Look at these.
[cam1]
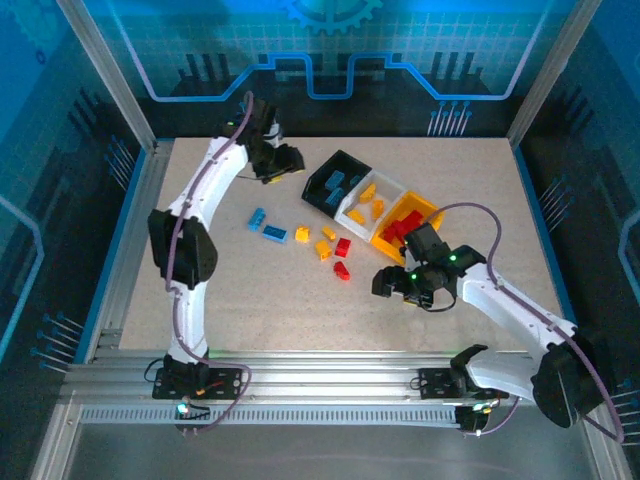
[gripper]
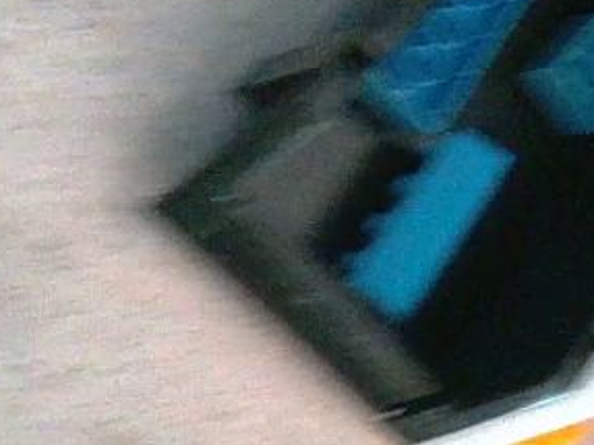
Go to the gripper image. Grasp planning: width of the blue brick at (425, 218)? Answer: It's about 2.6 cm across.
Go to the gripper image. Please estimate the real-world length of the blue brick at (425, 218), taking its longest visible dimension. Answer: Roughly 6.6 cm.
